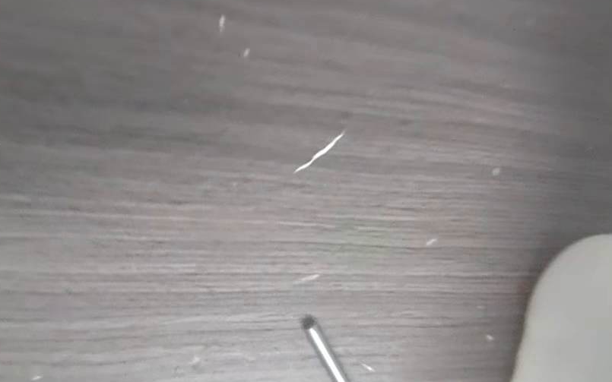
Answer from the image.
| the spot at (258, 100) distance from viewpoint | 18.9 cm |
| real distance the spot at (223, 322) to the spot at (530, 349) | 13.4 cm |
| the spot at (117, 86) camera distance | 17.2 cm |
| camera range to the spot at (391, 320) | 20.9 cm |
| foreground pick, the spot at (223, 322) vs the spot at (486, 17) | The spot at (223, 322) |
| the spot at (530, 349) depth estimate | 22.0 cm |
